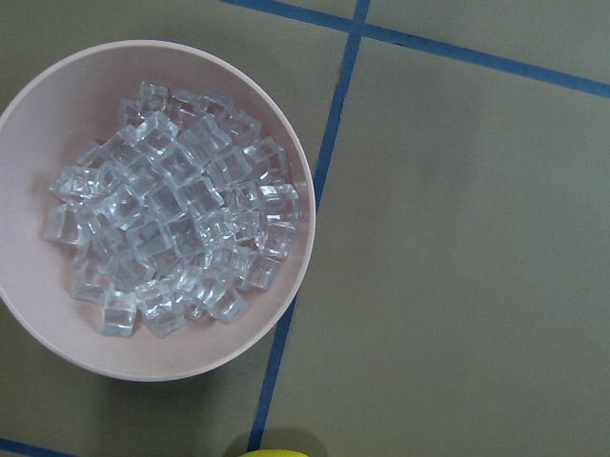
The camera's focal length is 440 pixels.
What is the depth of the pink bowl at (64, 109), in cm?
26.0
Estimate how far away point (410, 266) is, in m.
0.357
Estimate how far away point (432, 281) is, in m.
0.358
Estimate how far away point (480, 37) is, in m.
0.345
